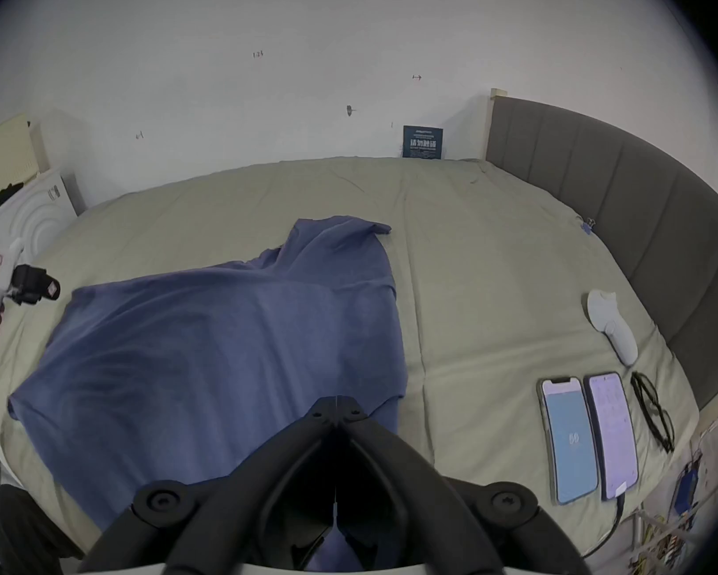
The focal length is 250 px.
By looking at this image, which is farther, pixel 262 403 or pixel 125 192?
pixel 125 192

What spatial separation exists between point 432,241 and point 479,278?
10.6 centimetres

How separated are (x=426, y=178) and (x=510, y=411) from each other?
61.8cm

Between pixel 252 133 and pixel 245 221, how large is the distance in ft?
2.155

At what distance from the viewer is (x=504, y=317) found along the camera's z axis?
292mm

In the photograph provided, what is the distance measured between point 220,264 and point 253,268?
2.63 inches

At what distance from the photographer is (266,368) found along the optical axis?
0.236 meters

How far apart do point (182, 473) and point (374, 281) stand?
0.305 m

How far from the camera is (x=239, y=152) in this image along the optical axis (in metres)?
0.886

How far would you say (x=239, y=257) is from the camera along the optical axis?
14.73 inches

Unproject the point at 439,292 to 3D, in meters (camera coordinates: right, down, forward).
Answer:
(0.108, 0.006, 0.325)

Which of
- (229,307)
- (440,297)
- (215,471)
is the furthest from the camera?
(440,297)

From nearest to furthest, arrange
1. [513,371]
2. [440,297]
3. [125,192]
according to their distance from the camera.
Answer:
[513,371]
[440,297]
[125,192]

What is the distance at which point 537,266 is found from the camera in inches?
14.33

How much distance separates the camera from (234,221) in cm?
47.1

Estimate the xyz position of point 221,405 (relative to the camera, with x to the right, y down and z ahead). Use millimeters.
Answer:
(-133, 116, 202)

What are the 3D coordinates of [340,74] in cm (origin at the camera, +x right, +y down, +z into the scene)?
(-4.8, -82.1, 73.8)

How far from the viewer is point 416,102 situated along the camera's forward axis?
0.831 meters

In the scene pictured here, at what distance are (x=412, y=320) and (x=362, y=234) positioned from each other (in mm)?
172

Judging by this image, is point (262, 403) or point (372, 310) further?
point (372, 310)

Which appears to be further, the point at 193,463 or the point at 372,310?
the point at 372,310

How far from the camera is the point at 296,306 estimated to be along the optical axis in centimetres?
29.3

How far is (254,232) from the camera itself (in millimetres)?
434
